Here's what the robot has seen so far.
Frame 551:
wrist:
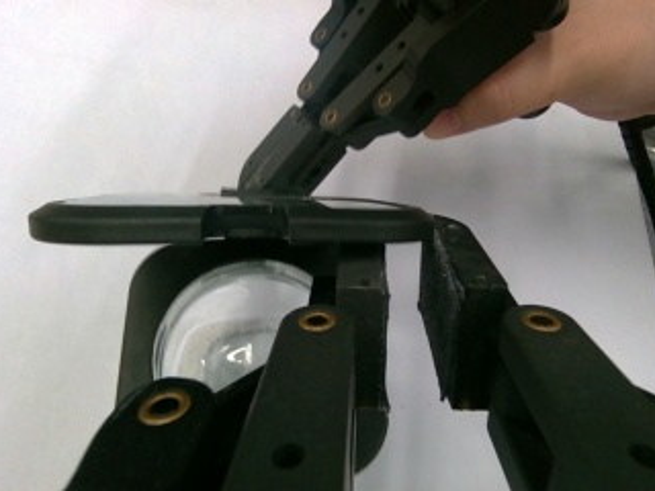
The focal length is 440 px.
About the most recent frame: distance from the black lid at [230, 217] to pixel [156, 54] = 24.5 cm
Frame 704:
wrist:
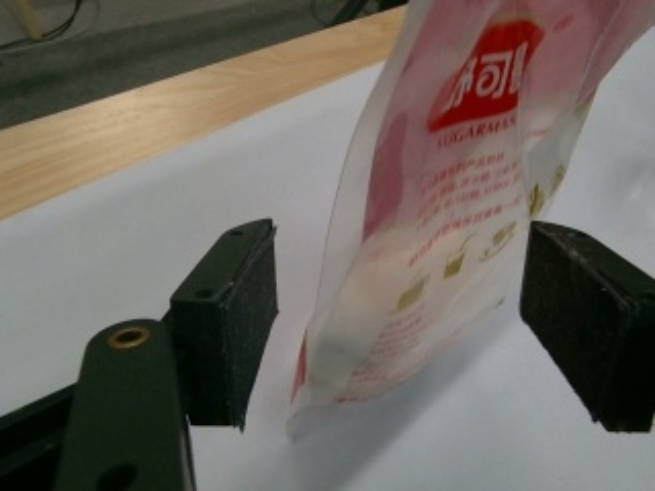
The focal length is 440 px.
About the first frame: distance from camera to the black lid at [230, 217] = 9.0 cm
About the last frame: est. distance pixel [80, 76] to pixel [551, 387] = 150.5 cm
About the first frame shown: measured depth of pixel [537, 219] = 26.4 cm
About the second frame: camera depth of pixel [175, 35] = 150.2 cm
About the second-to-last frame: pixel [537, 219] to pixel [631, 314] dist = 7.5 cm
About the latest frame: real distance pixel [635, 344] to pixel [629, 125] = 41.6 cm
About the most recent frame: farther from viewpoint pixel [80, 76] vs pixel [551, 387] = Pixel [80, 76]
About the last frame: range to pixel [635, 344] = 6.8 cm
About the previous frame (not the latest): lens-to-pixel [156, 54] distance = 28.7 cm
